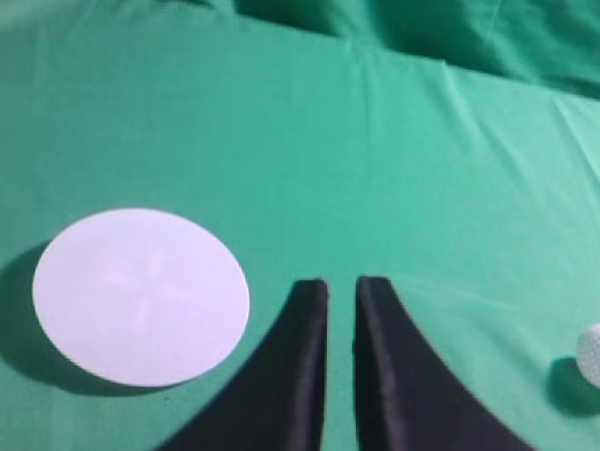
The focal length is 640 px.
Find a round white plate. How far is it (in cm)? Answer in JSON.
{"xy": [141, 296], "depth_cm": 36.4}
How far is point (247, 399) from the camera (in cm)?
7.8
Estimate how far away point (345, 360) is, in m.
0.373
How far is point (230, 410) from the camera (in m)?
0.075
